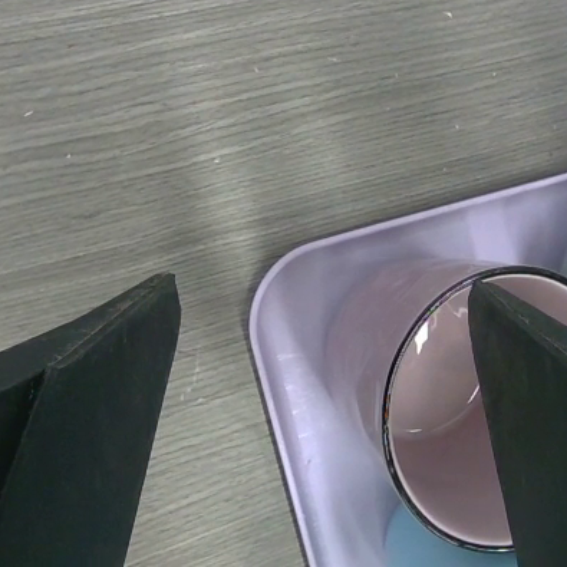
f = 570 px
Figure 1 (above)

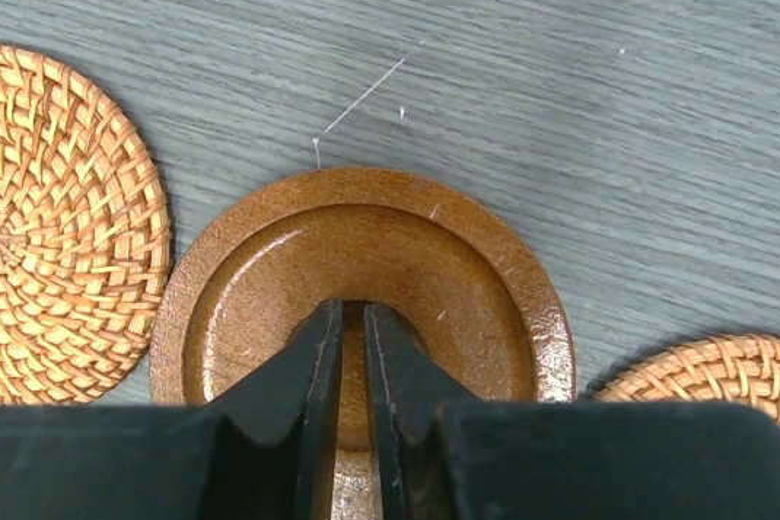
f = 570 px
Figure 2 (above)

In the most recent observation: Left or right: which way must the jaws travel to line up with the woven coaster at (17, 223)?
My answer: left.
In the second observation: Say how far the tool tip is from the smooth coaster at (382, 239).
approx 0.021 metres
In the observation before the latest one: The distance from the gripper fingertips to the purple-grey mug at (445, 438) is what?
The purple-grey mug at (445, 438) is 0.133 metres away.
